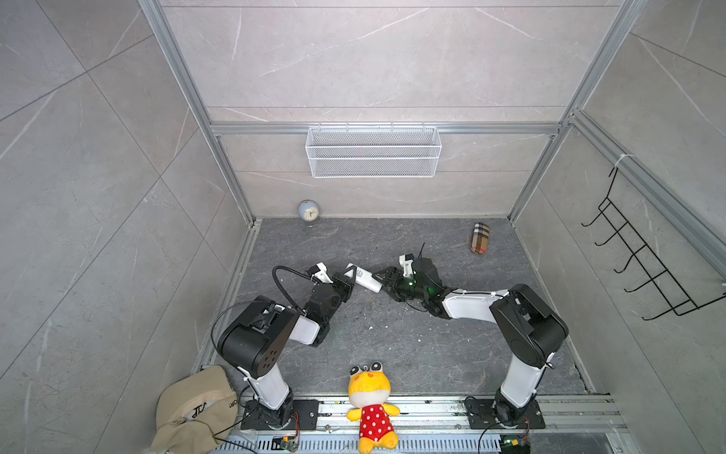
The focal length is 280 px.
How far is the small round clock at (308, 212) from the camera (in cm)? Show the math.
Edges: (308, 198), (308, 226)
Real span: about 12.2 cm
Span in pixels = 226 - 198 = 28 px
Depth = focal length * real span / span in pixels = 280 * 12.2 / 28 = 122.0 cm
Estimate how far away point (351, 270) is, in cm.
89.2
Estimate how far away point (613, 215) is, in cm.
76.4
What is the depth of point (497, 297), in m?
0.552
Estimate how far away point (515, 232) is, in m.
1.250
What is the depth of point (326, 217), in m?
1.238
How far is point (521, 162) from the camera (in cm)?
105.5
